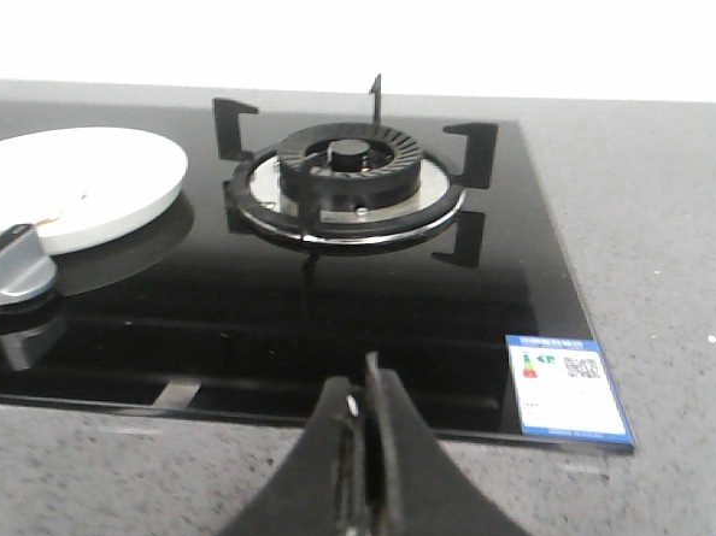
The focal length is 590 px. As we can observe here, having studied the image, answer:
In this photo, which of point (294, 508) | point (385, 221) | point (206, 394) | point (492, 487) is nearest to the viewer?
point (294, 508)

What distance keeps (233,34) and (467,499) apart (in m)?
0.69

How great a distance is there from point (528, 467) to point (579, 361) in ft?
0.23

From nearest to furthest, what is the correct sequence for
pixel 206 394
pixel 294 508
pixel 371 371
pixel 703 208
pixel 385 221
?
1. pixel 294 508
2. pixel 371 371
3. pixel 206 394
4. pixel 385 221
5. pixel 703 208

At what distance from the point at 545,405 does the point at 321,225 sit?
0.610 feet

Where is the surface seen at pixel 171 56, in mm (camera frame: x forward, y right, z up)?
(698, -220, 250)

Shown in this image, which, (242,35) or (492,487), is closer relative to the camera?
(492,487)

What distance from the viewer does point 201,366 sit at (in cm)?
29.6

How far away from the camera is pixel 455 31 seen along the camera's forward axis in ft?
2.14

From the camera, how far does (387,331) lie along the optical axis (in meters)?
0.32

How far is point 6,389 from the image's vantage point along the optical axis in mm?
283

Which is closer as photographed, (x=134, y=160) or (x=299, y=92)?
(x=134, y=160)

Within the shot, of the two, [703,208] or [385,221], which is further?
[703,208]

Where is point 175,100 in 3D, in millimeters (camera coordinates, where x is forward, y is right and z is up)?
(660, -204, 187)

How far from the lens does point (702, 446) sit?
26.4 cm

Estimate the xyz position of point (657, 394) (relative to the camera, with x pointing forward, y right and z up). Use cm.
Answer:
(29.0, 14.4, -6.1)

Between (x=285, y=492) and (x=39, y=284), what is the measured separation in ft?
0.98

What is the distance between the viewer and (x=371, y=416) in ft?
0.31

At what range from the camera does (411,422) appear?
9.3 cm

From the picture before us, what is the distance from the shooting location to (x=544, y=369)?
294 millimetres

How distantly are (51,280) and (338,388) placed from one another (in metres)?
0.28

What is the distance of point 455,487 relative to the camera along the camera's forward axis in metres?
0.07

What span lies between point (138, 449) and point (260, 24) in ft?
1.77
